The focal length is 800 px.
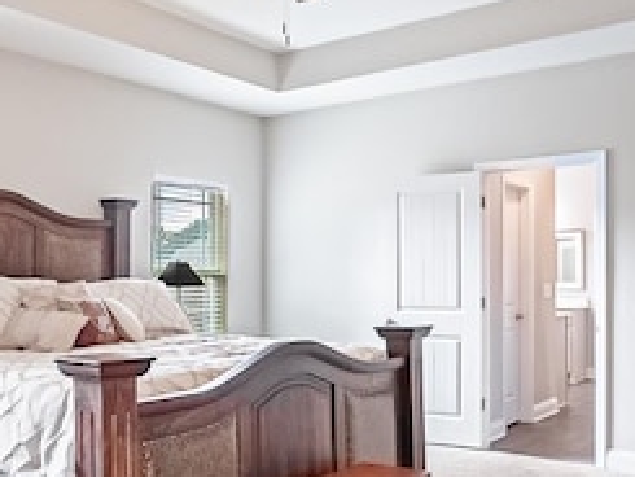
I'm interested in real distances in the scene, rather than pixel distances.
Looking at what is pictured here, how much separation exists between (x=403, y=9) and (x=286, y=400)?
10.1 feet

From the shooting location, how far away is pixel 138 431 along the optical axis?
2.42m

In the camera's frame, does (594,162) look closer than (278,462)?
No

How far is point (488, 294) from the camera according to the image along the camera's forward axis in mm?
6072

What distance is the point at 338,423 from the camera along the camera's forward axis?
11.4 ft

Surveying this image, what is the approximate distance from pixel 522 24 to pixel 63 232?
317 cm

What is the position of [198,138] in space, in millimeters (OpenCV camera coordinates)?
(-974, -796, 6353)

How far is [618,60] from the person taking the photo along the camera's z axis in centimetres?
555

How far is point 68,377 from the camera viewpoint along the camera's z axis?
2.46 meters

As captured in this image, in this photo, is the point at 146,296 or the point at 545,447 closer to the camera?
the point at 146,296

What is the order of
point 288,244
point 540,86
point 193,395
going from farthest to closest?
point 288,244
point 540,86
point 193,395

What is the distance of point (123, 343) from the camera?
4211 mm

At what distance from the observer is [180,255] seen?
20.5 ft

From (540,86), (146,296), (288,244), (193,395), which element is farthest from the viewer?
(288,244)

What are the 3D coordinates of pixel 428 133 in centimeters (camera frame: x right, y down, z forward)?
(81, -79, 627)

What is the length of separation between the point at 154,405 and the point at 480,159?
13.3 feet

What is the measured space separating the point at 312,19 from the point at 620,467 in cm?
355

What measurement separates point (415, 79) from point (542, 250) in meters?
2.52

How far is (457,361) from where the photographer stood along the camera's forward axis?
599 cm

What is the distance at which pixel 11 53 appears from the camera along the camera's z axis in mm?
4884

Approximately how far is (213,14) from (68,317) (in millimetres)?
2363

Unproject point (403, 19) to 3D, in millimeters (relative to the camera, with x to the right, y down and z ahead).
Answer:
(542, -1459, 5539)

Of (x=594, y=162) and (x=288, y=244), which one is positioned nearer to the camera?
(x=594, y=162)
